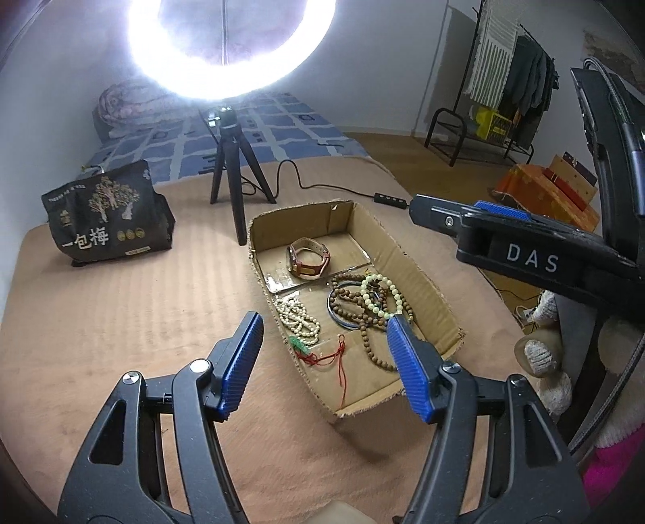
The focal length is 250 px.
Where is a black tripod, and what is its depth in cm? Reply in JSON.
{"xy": [234, 140], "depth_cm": 30.6}
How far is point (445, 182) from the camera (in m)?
1.35
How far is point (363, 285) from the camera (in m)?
0.31
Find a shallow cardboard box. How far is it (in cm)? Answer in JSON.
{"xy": [359, 244], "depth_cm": 37.6}
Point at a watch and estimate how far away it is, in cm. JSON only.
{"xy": [307, 271], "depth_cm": 31.0}
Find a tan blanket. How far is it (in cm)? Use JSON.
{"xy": [148, 313], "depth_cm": 25.6}
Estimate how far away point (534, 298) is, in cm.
76.7
